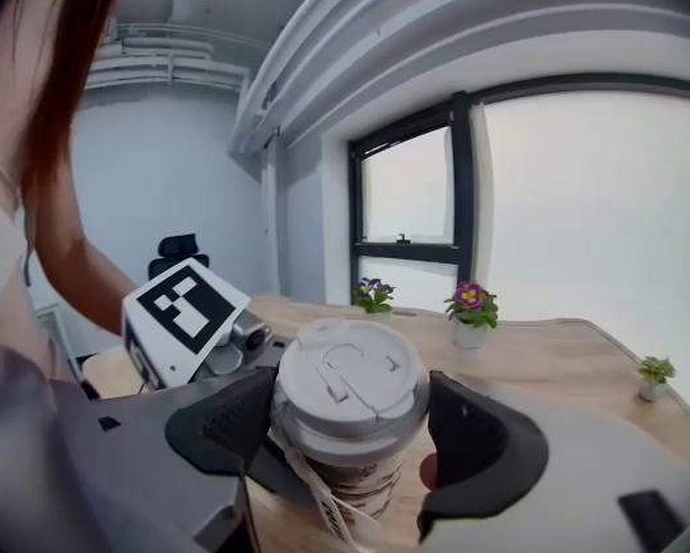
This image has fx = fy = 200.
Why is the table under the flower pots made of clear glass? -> It isn't clear glass; the table has a light wood-look surface.
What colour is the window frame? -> The window frame is black.
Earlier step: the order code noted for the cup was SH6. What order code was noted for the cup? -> The order code noted for the cup was SH6.
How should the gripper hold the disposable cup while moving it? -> Keep it upright and squeeze gently so the cup doesn't crumple or spill.
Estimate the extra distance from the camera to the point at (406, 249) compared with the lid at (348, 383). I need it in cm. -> 123.0
